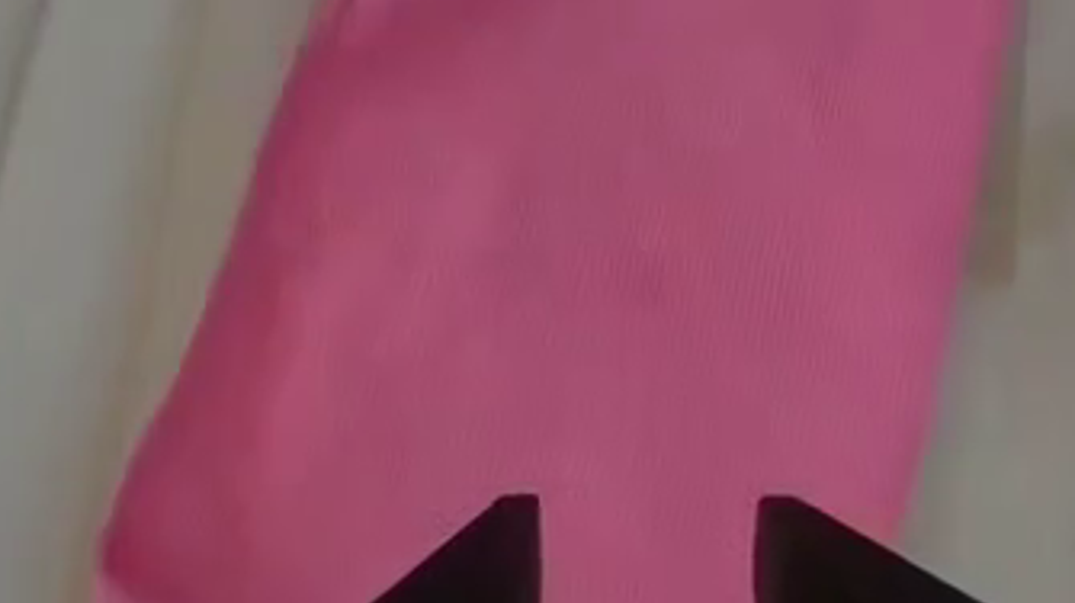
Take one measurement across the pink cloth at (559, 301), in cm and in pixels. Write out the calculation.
Physical size ≈ 14.1 cm
Edges: (249, 211), (930, 409)
Size in the image = √((930 − 249)² + (409 − 211)²) = 709 px
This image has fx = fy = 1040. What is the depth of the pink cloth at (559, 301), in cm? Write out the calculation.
Depth = focal length × physical size / size in the image = 1040 × 14.1 / 709 = 20.7 cm
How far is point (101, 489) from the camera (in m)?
0.188
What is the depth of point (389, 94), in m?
0.208
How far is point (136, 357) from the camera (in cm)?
19.3
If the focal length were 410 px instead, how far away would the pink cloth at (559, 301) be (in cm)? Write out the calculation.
Depth = focal length × physical size / size in the image = 410 × 14.1 / 709 = 8.2 cm
